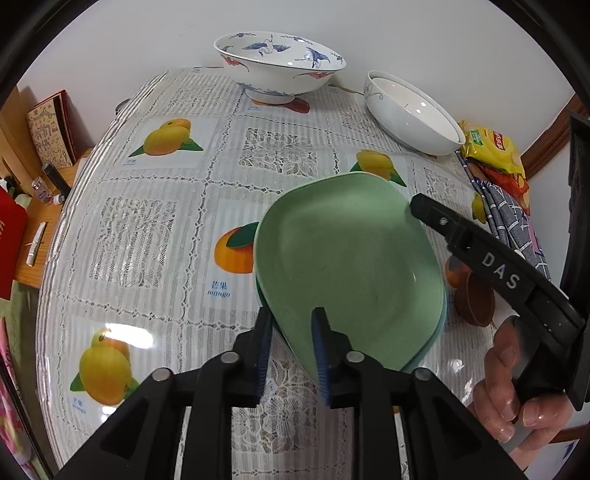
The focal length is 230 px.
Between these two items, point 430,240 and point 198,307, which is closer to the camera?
point 198,307

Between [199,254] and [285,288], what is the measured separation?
73 millimetres

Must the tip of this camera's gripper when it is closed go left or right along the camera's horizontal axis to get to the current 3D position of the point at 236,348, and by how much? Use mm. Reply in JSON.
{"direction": "left", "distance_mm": 22}

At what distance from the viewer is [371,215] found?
175 mm

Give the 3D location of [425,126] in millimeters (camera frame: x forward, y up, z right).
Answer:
(219, 169, 174)

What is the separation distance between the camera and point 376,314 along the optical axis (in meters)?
0.165

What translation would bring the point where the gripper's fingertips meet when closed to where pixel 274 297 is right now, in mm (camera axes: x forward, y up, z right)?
(3, 11, -9)

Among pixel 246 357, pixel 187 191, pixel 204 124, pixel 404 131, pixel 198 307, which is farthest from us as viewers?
pixel 404 131

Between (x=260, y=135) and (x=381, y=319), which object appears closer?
(x=381, y=319)

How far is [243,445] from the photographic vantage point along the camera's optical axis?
12.0 cm

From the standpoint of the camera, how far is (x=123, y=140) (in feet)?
0.619

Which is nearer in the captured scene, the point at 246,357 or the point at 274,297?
the point at 246,357

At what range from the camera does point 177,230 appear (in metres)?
0.169

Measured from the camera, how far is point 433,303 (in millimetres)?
158

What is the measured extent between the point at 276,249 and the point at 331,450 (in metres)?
0.165

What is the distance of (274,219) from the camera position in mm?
153

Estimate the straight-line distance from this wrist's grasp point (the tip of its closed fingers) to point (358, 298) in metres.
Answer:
0.064

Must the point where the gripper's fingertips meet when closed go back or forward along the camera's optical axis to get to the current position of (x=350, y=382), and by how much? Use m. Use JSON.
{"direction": "back", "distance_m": 0.061}

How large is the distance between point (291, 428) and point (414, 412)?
0.382 feet

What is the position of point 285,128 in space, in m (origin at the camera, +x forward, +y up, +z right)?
(0.242, 0.155, -0.007)

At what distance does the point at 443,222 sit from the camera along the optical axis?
0.118 m

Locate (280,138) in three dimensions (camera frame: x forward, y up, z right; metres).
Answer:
(0.233, 0.135, -0.013)

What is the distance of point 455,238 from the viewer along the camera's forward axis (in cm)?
8.4

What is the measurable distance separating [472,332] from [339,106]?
0.372 metres

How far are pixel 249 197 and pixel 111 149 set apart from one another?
0.190 metres

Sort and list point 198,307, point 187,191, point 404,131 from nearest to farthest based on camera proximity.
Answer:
1. point 198,307
2. point 187,191
3. point 404,131

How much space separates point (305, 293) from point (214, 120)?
0.223 meters
